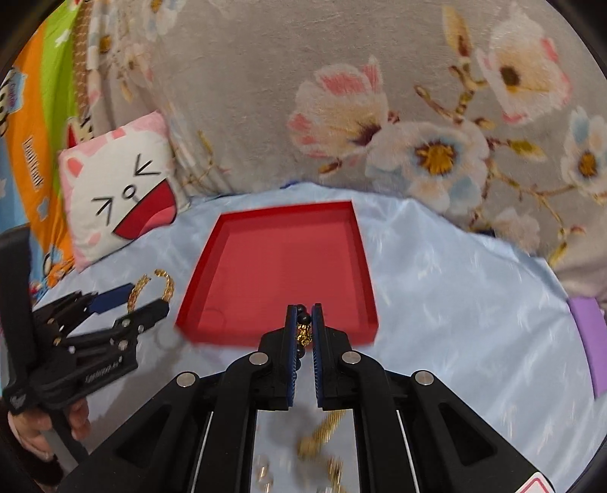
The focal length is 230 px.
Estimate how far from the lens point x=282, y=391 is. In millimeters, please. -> 62 mm.
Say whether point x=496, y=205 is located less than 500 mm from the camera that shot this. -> Yep.
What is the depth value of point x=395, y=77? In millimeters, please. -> 243 mm.
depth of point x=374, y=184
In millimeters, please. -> 416 mm.
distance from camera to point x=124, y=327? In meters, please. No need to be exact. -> 0.12 m.
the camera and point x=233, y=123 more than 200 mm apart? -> Yep.
